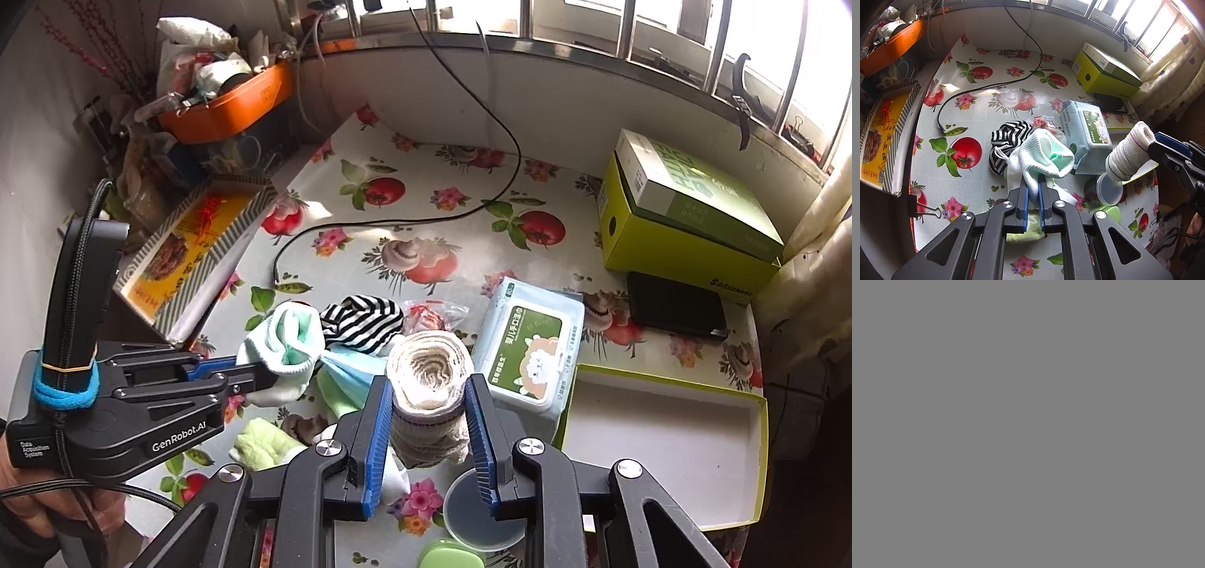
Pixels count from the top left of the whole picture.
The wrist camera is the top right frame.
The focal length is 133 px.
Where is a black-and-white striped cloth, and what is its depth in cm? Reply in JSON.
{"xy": [1008, 138], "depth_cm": 22.6}
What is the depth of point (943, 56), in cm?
32.0
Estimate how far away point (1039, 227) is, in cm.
19.0
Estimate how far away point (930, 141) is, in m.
0.232
